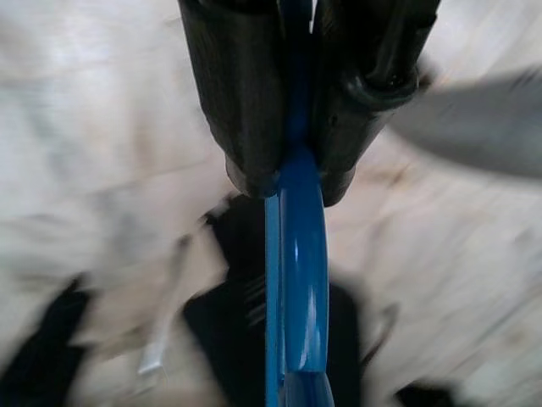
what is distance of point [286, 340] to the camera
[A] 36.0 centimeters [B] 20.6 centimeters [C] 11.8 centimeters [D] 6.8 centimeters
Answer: [D]
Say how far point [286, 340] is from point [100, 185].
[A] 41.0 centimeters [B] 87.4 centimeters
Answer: [B]
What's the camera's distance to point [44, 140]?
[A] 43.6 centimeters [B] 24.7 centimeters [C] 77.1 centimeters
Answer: [C]
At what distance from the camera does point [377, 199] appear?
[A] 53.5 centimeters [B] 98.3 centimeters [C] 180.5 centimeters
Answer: [B]
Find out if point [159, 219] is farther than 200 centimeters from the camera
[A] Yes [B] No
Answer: [B]
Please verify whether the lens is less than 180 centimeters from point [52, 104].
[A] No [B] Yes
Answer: [B]
